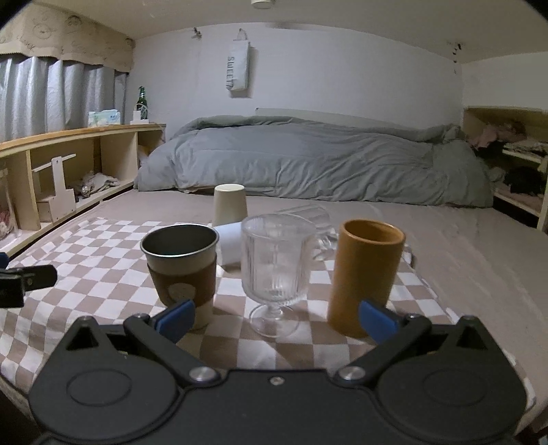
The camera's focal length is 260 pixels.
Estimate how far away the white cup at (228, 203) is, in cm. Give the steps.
Physical span ≈ 5.8 cm
Endpoints: (213, 205), (245, 202)
Apparent span = √((245 - 213)² + (205 - 202)²) = 32 px
Depth = focal length · physical span / apparent span = 260 · 5.8 / 32 = 47.1 cm
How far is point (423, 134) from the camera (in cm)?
127.0
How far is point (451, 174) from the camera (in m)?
1.074
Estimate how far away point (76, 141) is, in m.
0.852
